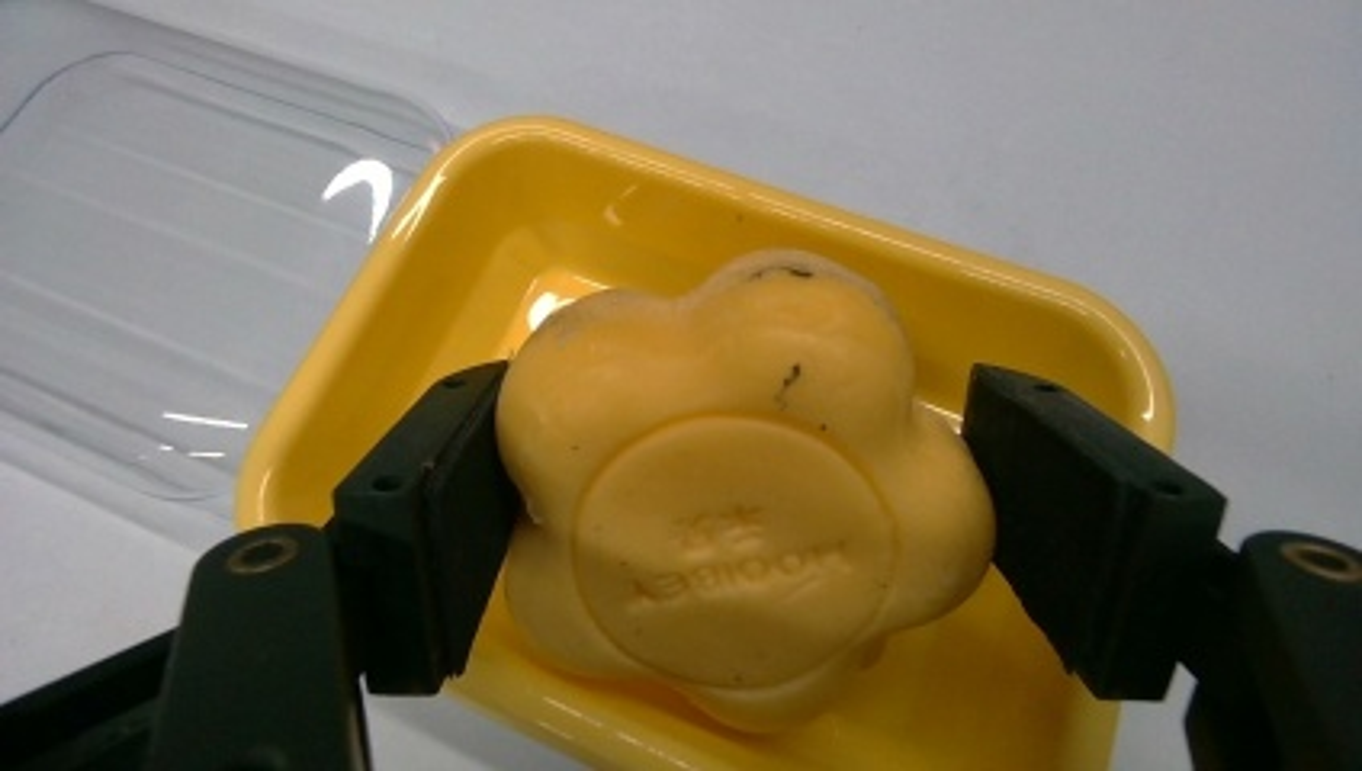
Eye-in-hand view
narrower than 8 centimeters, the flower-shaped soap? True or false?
true
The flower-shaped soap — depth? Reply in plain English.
I'd estimate 7.3 centimeters.
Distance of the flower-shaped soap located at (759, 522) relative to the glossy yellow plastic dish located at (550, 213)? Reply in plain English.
I get 8.5 centimeters.
